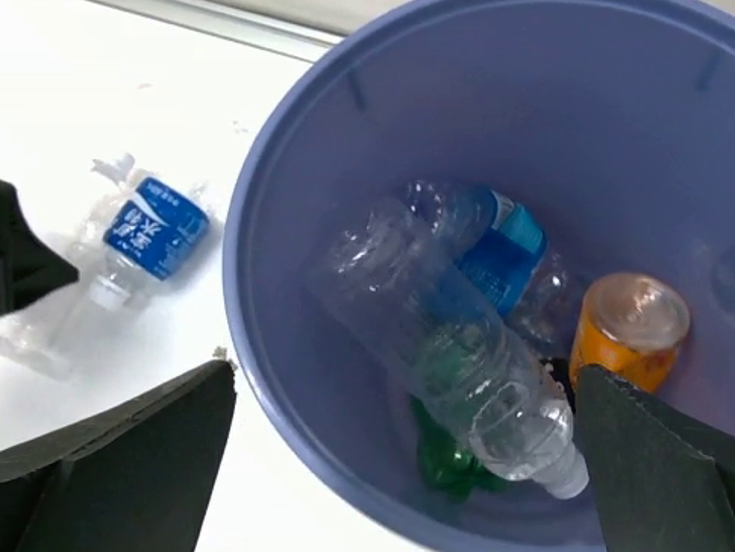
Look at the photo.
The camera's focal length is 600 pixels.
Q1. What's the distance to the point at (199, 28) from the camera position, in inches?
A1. 26.7 in

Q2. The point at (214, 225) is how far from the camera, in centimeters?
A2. 56.8 cm

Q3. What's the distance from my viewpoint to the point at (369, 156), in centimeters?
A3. 30.5 cm

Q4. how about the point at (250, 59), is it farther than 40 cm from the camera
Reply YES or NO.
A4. YES

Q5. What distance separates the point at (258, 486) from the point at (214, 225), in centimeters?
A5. 24.0 cm

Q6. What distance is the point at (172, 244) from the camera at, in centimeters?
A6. 52.4 cm

